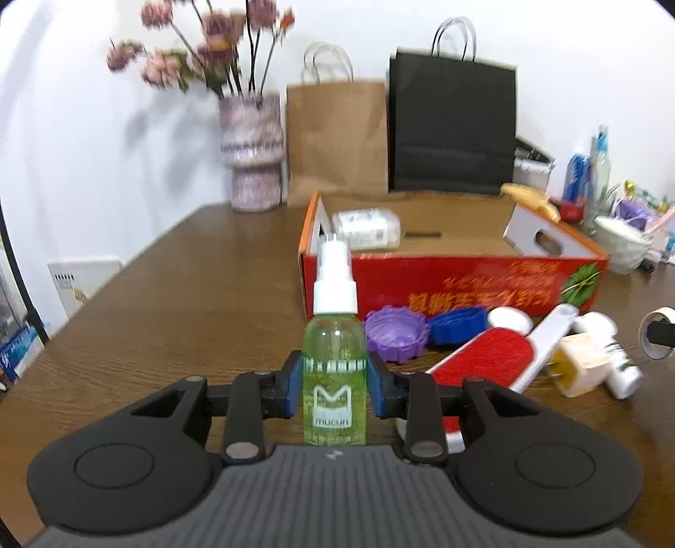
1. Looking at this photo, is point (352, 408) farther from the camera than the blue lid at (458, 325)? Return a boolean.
false
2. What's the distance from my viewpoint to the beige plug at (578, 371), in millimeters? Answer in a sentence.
The beige plug at (578, 371) lies at roughly 176 mm from the camera.
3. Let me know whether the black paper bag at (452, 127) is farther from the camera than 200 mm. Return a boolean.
true
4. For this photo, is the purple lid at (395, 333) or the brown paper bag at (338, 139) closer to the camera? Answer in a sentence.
Comparing the purple lid at (395, 333) with the brown paper bag at (338, 139), the nearer to the camera is the purple lid.
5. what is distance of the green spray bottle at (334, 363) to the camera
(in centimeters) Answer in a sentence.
The distance from the camera to the green spray bottle at (334, 363) is 13.2 cm.
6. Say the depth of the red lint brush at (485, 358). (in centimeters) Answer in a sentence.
From where the picture was taken, the red lint brush at (485, 358) is about 19.5 cm away.
